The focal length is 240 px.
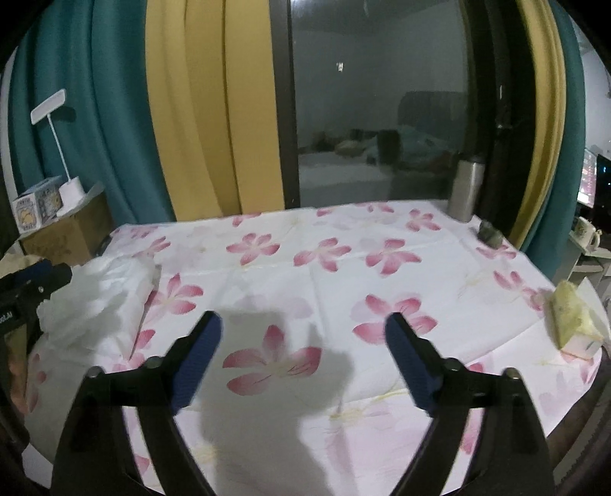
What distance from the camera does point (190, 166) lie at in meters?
0.435

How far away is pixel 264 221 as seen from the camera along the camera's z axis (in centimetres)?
51.0

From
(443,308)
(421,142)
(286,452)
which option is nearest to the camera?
(286,452)

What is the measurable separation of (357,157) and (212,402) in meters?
0.762

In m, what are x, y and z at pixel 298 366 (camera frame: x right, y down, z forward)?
(-0.005, 0.114, 0.219)

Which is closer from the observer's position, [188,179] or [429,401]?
[429,401]

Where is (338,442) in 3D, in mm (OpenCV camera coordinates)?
(30, 161, 150)

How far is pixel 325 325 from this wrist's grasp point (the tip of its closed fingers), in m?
0.142

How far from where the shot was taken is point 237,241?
448 mm

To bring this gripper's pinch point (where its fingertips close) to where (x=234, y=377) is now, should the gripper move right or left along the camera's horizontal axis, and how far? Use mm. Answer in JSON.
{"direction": "left", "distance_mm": 71}

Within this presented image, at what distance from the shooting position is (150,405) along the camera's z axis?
1.89 inches

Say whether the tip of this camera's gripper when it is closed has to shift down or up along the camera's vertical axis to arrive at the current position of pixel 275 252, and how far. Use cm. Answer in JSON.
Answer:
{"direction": "up", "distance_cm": 3.9}

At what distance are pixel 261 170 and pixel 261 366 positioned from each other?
0.389m

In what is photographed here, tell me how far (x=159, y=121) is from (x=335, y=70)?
1.631 ft

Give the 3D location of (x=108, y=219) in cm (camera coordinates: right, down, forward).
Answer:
(-56.7, -9.8, 50.8)

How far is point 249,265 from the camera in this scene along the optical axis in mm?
375

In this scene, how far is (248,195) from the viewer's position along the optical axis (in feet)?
1.667

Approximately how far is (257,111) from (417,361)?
0.458 m

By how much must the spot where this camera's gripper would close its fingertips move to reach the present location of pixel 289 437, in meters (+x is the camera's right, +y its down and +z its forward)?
(-0.013, 0.122, 0.028)

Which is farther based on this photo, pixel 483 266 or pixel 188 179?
pixel 188 179

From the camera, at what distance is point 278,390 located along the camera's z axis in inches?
7.79

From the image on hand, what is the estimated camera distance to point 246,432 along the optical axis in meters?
0.160

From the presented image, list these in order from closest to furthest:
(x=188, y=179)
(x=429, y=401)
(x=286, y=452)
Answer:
(x=429, y=401) → (x=286, y=452) → (x=188, y=179)

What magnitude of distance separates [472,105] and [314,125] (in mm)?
753

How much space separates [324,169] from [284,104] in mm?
270

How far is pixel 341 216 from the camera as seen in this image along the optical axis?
504mm

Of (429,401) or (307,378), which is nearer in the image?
(429,401)
